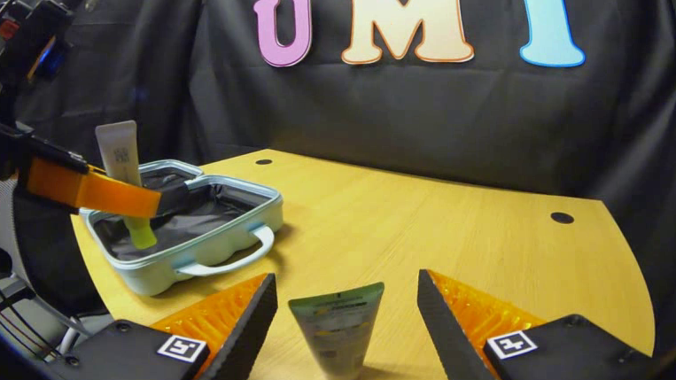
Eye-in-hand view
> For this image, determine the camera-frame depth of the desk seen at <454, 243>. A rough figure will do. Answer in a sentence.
From where the picture was taken, the desk seen at <454, 243> is about 47 cm away.
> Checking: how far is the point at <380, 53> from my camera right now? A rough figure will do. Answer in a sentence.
The estimated depth of the point at <380, 53> from the camera is 70 cm.
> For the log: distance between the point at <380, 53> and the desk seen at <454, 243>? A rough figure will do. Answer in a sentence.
The vector from the point at <380, 53> to the desk seen at <454, 243> has a length of 59 cm.
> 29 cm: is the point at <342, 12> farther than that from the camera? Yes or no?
Yes
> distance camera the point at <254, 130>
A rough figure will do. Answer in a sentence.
Along the camera's viewing axis, the point at <254, 130> is 102 cm out.
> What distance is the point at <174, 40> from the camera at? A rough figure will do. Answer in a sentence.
From where the picture was taken, the point at <174, 40> is about 92 cm away.
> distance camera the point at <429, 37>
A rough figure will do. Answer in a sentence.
Along the camera's viewing axis, the point at <429, 37> is 62 cm out.
